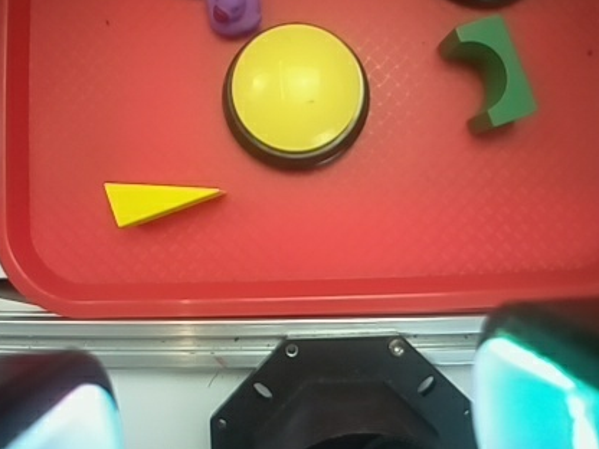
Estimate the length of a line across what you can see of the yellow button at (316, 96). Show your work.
Actual span: about 8.1 cm
Edges: (223, 96), (367, 96)
Span in pixels = 367 - 223 = 144 px
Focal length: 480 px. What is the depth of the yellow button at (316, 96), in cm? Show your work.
Distance = focal length * actual span / span in pixels = 480 * 8.1 / 144 = 27.0 cm
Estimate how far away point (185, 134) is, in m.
0.29
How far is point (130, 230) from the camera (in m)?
0.29
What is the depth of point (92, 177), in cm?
29.1
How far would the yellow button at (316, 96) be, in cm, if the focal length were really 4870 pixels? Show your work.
Distance = focal length * actual span / span in pixels = 4870 * 8.1 / 144 = 273.9 cm
